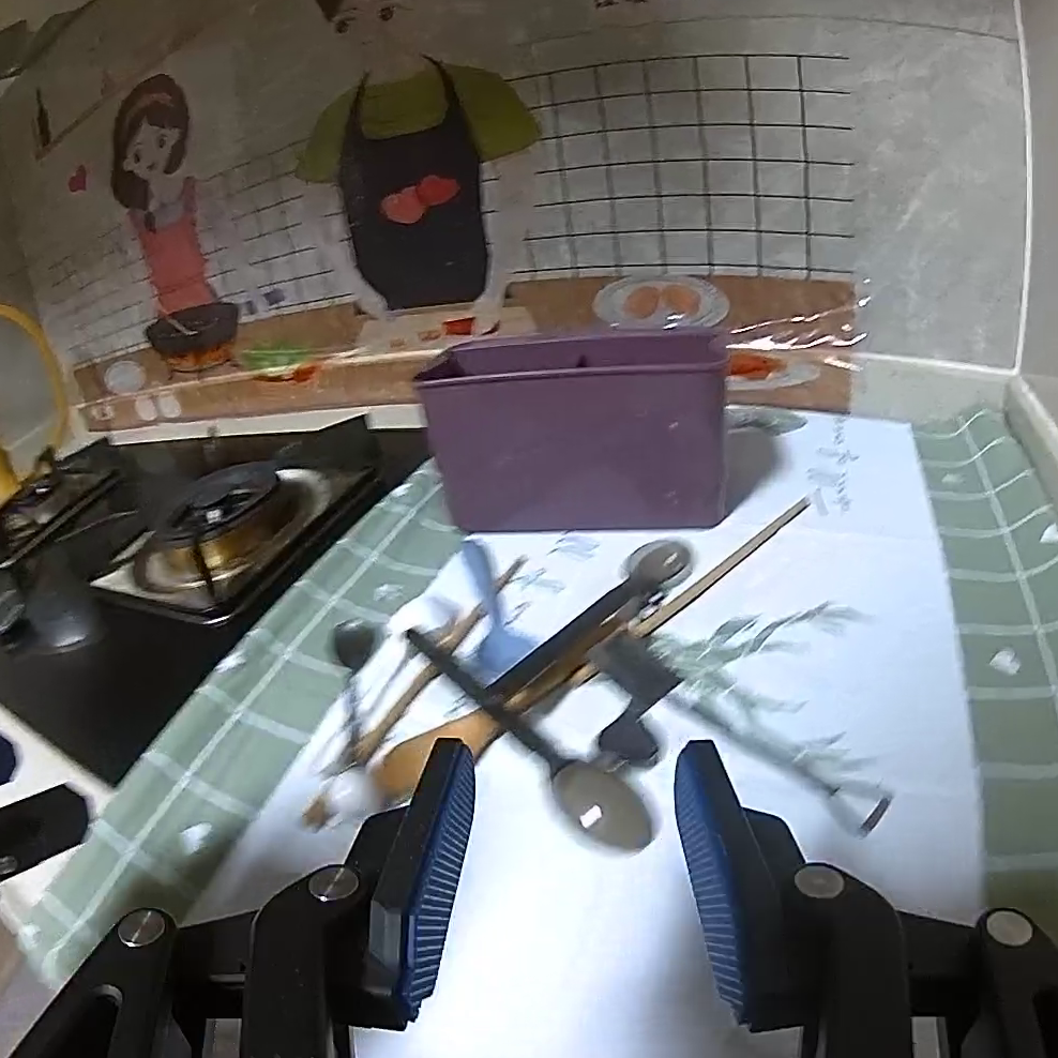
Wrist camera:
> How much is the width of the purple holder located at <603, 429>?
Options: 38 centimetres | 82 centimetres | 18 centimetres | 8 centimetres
18 centimetres
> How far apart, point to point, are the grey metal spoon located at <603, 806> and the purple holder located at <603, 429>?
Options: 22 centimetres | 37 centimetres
22 centimetres
